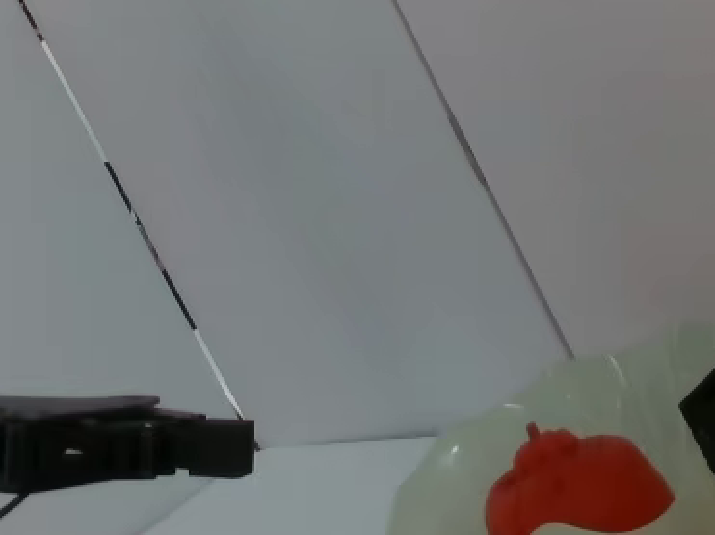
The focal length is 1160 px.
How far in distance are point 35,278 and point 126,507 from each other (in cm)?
20.5

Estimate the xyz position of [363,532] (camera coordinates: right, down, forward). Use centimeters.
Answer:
(0.3, 16.6, 74.6)

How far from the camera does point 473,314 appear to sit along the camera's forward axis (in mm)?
766

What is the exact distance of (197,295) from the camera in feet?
3.289

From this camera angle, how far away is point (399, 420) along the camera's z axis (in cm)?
87.6

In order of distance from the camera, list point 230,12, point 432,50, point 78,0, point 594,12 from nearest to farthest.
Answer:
point 594,12 < point 432,50 < point 230,12 < point 78,0

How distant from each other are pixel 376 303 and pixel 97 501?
12.30 inches

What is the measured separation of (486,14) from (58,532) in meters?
0.562

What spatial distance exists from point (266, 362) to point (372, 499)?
0.213m

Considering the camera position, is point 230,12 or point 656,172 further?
point 230,12

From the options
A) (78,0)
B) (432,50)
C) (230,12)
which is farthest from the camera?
(78,0)

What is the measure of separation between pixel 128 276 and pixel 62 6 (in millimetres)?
234

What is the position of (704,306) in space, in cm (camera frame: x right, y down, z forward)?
(18.3, 2.0, 63.3)

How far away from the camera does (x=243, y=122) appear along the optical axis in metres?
0.849

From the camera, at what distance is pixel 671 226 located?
62.3cm

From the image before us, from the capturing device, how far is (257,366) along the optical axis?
3.231 feet

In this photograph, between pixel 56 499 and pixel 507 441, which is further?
pixel 56 499

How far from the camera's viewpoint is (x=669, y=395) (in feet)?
2.094

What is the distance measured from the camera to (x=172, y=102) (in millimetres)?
902

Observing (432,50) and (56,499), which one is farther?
(56,499)

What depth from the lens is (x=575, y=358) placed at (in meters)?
0.722

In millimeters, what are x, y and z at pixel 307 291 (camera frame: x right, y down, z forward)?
(-38, 18, 888)

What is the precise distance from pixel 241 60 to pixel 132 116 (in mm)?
170
